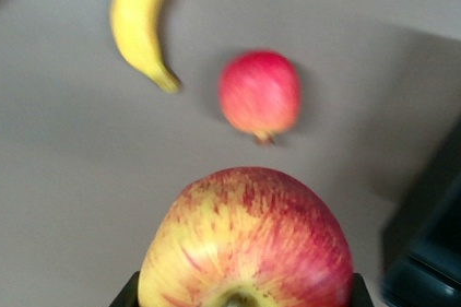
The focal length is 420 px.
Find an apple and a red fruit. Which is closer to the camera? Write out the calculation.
Apple: pixel (246, 275), depth: about 12.2 cm
Red fruit: pixel (259, 84), depth: about 35.8 cm
Comparison: 12.2 < 35.8
Closer: apple
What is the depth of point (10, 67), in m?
0.433
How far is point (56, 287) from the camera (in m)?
0.483
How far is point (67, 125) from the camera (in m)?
0.444
